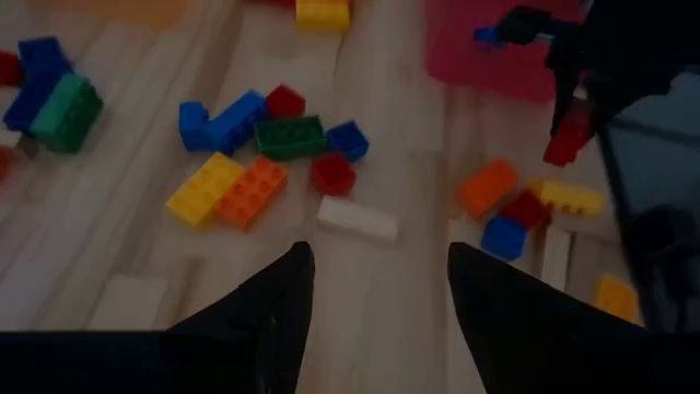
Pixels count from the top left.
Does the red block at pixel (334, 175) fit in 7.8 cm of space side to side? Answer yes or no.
yes
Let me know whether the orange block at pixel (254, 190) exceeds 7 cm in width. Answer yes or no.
no
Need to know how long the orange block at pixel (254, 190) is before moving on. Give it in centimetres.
It measures roughly 6.7 cm.
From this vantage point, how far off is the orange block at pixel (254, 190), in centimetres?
Close to 30.6 cm.
